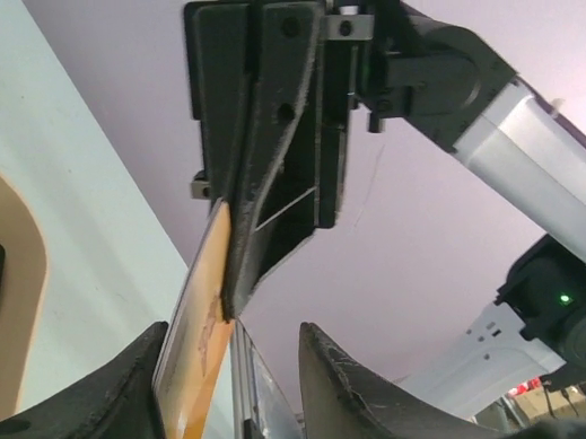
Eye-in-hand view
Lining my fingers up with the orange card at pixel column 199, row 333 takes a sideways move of 0.011 meters to the left.
